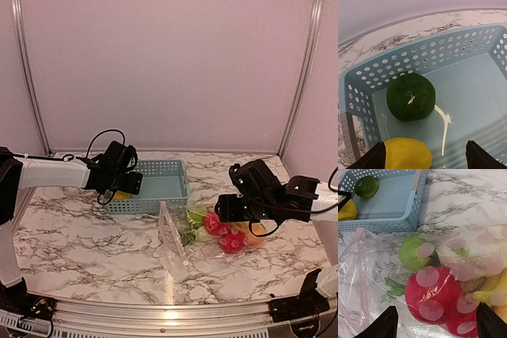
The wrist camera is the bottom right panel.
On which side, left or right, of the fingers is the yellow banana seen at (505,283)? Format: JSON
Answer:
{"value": "right"}
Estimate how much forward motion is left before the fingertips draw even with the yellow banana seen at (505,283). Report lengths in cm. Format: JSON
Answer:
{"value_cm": 4.9}
